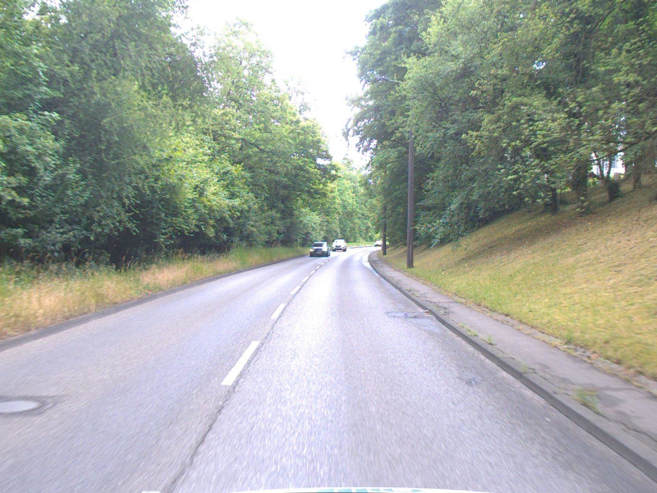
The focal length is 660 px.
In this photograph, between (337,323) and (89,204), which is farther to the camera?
(89,204)

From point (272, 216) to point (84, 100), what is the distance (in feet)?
133

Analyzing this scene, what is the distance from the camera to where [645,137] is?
489 inches

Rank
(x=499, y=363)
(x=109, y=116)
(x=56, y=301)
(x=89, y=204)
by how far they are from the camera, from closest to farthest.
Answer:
(x=499, y=363)
(x=56, y=301)
(x=109, y=116)
(x=89, y=204)

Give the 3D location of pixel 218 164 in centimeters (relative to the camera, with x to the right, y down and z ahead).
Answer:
(-579, -410, 3485)

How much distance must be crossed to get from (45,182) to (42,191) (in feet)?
1.04

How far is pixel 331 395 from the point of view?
6735mm

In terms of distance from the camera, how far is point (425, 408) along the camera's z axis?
247 inches

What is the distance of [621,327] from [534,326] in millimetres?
2208

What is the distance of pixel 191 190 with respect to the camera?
76.9ft

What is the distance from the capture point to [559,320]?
34.8ft

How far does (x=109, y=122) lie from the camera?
49.9ft

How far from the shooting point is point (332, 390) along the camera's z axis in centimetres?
695

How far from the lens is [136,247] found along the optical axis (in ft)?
80.3

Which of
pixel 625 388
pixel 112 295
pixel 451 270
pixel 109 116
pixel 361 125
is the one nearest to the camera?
pixel 625 388

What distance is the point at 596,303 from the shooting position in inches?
432

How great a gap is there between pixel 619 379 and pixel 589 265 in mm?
8059

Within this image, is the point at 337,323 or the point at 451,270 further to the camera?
the point at 451,270

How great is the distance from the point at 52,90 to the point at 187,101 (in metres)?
3.77

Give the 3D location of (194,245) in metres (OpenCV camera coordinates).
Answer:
(-6.90, -0.05, 34.34)

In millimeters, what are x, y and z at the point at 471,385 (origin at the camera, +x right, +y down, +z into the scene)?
(1563, 1446, 7258)

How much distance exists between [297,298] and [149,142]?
18.0 feet

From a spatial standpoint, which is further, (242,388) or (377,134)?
(377,134)
